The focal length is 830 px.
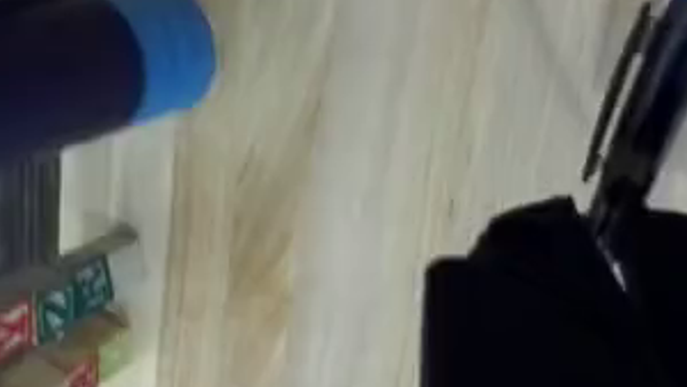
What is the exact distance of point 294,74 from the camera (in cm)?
44.4

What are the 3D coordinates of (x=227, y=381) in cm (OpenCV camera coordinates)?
(-7.1, 11.7, 53.4)

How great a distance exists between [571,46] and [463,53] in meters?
0.052

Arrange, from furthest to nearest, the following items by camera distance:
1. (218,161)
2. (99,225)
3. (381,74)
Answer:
(99,225) → (218,161) → (381,74)

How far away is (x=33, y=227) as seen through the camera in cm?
192.3

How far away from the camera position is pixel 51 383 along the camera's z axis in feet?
1.655

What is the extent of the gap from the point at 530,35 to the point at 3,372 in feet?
1.145

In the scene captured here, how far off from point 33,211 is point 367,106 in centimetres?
163.6

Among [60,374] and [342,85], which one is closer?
[342,85]

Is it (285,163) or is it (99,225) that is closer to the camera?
(285,163)

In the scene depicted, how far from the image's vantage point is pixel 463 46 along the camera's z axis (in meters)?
0.393

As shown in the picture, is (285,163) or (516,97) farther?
(285,163)

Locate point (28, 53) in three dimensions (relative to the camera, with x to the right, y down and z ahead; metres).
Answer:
(-0.134, -0.060, 0.367)

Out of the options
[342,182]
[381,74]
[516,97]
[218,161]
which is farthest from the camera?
[218,161]

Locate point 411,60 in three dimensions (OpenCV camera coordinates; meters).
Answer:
(0.034, -0.066, 0.409)

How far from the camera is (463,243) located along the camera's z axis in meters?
0.425

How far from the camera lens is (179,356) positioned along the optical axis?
0.548 metres

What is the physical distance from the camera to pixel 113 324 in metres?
0.556

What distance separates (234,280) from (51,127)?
16.1 cm

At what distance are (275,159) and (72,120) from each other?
4.52 inches

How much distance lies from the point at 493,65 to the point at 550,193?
2.65 inches

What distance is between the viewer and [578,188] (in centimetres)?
38.6

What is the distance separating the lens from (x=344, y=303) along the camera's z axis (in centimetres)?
47.3
